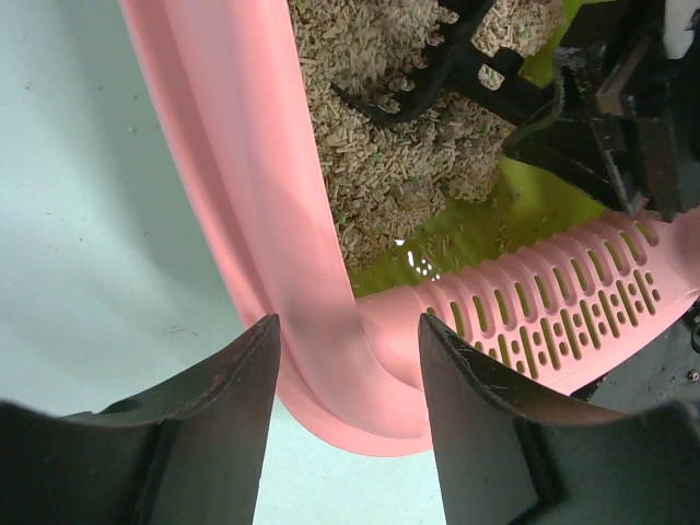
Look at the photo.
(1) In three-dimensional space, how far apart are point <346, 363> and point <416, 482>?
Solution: My estimate is 18.7 cm.
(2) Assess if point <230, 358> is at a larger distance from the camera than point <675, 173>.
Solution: no
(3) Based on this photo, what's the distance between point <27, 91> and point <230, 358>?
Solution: 19.2 cm or so.
